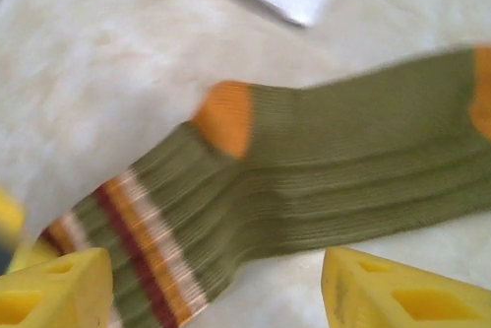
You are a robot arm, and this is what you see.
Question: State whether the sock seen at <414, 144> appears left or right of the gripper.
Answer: Going by the photo, right.

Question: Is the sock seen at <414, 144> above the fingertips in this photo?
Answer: Yes.

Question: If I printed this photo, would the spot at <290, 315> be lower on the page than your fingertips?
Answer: Yes.

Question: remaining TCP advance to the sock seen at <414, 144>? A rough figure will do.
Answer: I'd say 9 cm.

